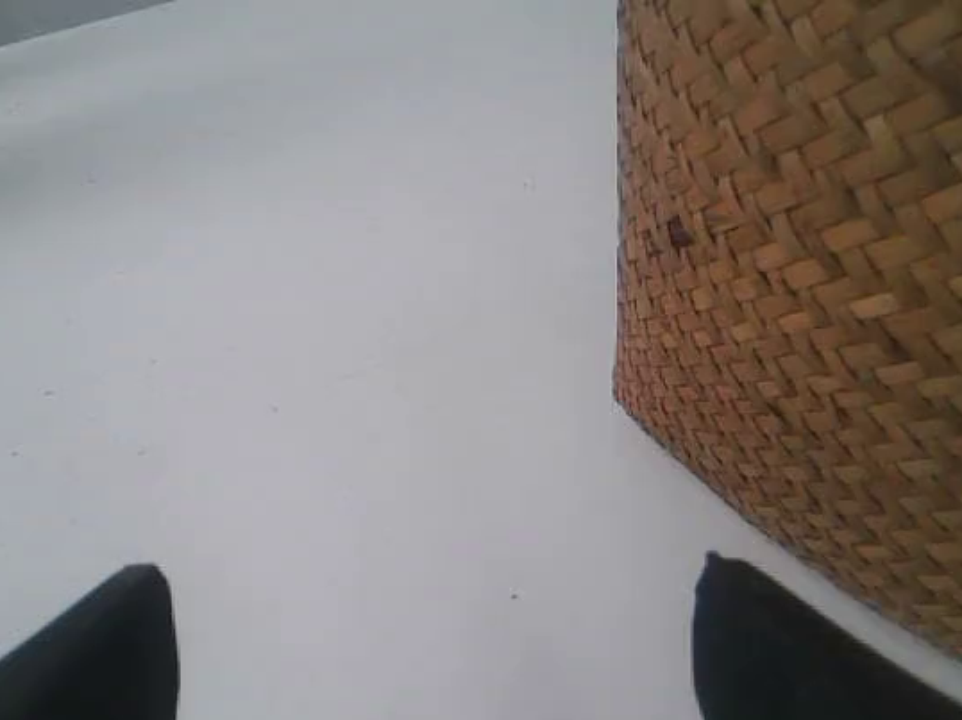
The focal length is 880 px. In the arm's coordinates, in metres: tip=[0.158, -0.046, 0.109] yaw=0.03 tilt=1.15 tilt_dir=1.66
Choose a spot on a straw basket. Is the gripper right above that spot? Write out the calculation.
Straw basket: at (807, 142)
Going straight down, the gripper lands: below the image
Offset right in the image: about 0.070 m
Offset up in the image: about 0.079 m
Image right, in the arm's axes = (cos(yaw), sin(yaw)) = (cos(0.03), sin(0.03)) = (1.000, 0.030)
Image up, in the arm's axes = (-sin(yaw), cos(yaw)) = (-0.030, 1.000)
Move = offset right * image right + offset up * image up = 0.070 * (1.000, 0.030) + 0.079 * (-0.030, 1.000) = (0.068, 0.081) m
Goal = tip + move = (0.158, -0.046) + (0.068, 0.081) = (0.226, 0.035) m
Length of the move = sqrt(0.068^2 + 0.081^2) = 0.106 m
Lined up (within 0.02 m)? 0.106 >= 0.02, so no
